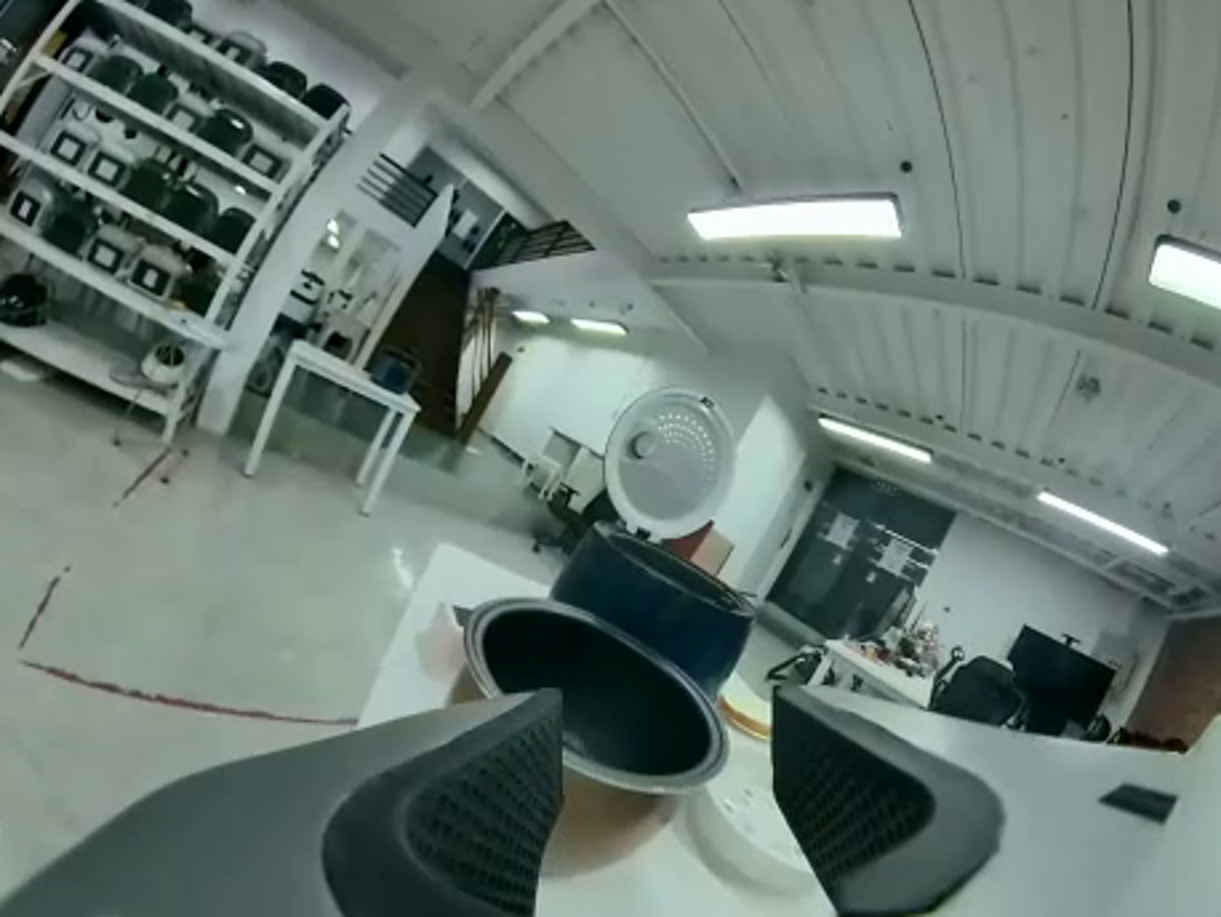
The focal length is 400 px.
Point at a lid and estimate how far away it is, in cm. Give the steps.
Location: (673, 441)
Edges: (670, 387), (670, 537)
Size in pixels = 537 - 387 = 150 px
Physical size ~ 26.4 cm
Depth = focal length * physical size / size in pixels = 400 * 26.4 / 150 = 70.4 cm
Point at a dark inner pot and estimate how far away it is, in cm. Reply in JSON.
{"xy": [630, 715], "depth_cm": 38.4}
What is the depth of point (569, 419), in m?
5.108
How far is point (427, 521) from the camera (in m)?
2.642
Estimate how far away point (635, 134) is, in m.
1.988
